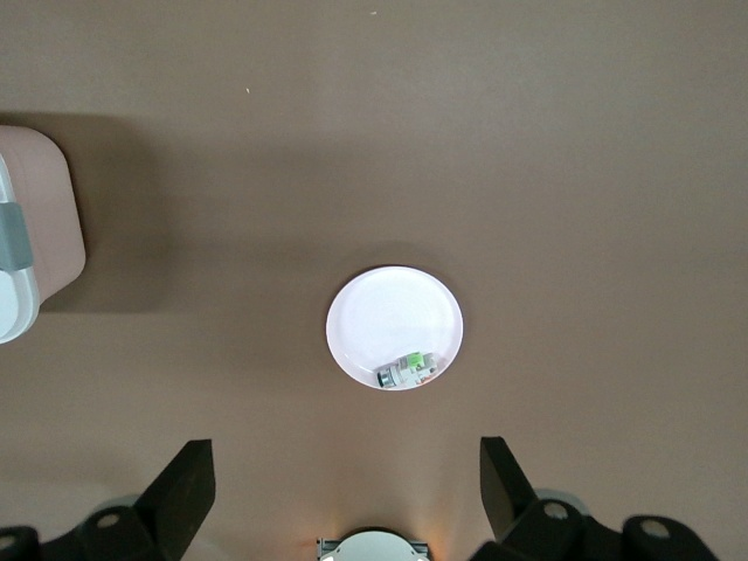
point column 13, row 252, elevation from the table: 6.2in
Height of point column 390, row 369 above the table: 0.6in
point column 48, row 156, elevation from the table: 1.7in
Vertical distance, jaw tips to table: 17.2in
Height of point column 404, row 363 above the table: 0.7in
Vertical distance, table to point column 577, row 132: 0.0in
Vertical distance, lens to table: 22.5in
